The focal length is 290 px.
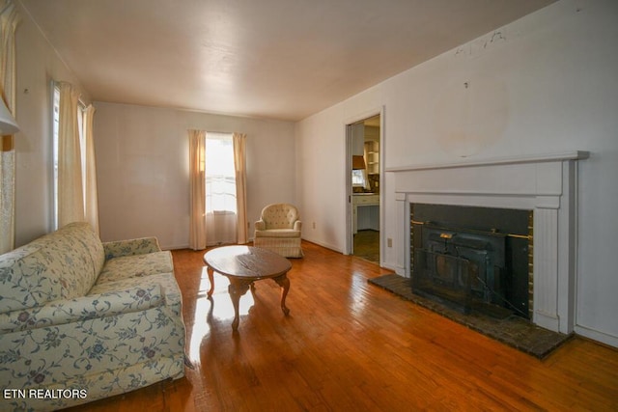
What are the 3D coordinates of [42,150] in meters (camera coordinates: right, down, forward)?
(-2.32, -0.49, 2.49)

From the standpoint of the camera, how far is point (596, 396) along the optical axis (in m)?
1.57

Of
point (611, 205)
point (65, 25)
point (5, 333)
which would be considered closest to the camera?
point (5, 333)

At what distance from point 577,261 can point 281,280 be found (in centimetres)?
233

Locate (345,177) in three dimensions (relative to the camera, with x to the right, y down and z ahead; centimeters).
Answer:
(59, -47, 470)

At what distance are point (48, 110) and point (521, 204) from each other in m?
4.27

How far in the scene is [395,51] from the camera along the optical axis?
2.98 m

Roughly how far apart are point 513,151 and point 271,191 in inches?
173

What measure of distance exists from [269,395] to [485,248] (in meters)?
2.19

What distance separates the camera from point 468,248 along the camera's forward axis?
2717 millimetres

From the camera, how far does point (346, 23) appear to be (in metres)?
2.45

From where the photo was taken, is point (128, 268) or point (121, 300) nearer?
point (121, 300)

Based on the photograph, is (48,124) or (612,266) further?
(48,124)

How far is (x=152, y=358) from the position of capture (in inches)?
63.9

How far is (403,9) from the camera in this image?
7.41 feet

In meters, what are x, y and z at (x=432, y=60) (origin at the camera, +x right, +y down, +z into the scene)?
(1.36, -1.61, 3.18)

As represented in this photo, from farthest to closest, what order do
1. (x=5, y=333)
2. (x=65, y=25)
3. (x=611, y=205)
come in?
(x=65, y=25)
(x=611, y=205)
(x=5, y=333)

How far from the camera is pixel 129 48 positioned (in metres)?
2.89

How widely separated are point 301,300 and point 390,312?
870 mm

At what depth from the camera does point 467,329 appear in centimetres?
231

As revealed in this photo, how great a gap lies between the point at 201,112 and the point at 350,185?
3.09m

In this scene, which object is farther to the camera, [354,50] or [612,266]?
[354,50]

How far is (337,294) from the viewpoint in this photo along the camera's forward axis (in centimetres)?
305
